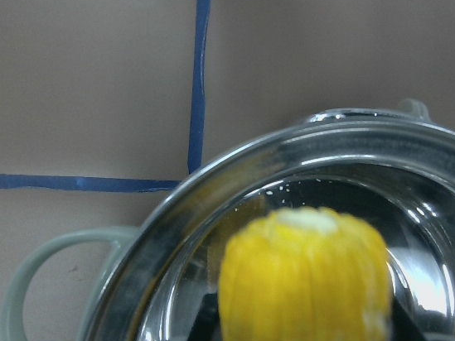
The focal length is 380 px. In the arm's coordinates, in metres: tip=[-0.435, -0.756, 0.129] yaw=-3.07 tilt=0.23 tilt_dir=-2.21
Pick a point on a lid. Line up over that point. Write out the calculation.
Lid: pixel (446, 201)
Where the gripper would land: (297, 312)
Gap right in the image ≈ 0.087 m
Gap up in the image ≈ 0.044 m
Image right, in the arm's axes = (cos(yaw), sin(yaw)) = (cos(-3.07), sin(-3.07)) = (-0.997, -0.072)
Image up, in the arm's axes = (-sin(yaw), cos(yaw)) = (0.072, -0.997)
Move = gap right × image right + gap up × image up = 0.087 × (-0.997, -0.072) + 0.044 × (0.072, -0.997) = (-0.084, -0.050) m
Target = tip + move = (-0.435, -0.756) + (-0.084, -0.050) = (-0.519, -0.806) m
Length of the move = √((-0.084)² + (-0.050)²) = 0.098 m
Already lined up (within 0.02 m)? 0.098 ≥ 0.02, so no
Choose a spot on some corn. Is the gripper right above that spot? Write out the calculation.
Corn: pixel (304, 284)
Where the gripper would land: (297, 312)
Gap right in the image ≈ -0.003 m
Gap up in the image ≈ 0.017 m
Image right, in the arm's axes = (cos(yaw), sin(yaw)) = (cos(-3.07), sin(-3.07)) = (-0.997, -0.072)
Image up, in the arm's axes = (-sin(yaw), cos(yaw)) = (0.072, -0.997)
Move = gap right × image right + gap up × image up = -0.003 × (-0.997, -0.072) + 0.017 × (0.072, -0.997) = (0.004, -0.017) m
Target = tip + move = (-0.435, -0.756) + (0.004, -0.017) = (-0.431, -0.773) m
Length of the move = √(0.004² + (-0.017)²) = 0.017 m
Lined up (within 0.02 m)? 0.017 < 0.02, so yes
